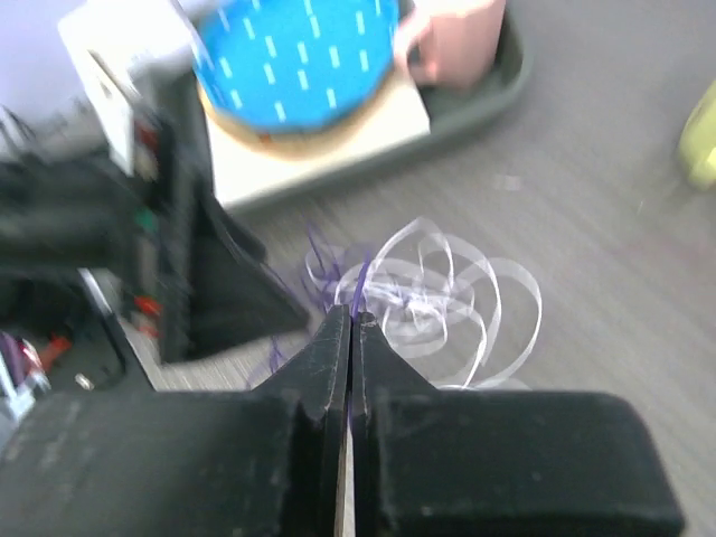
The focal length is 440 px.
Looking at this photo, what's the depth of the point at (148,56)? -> 187 mm.
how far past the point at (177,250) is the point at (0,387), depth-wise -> 241 mm.
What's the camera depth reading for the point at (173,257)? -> 187 mm.
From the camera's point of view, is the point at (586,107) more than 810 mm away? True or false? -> False.
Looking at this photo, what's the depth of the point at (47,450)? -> 32 mm.
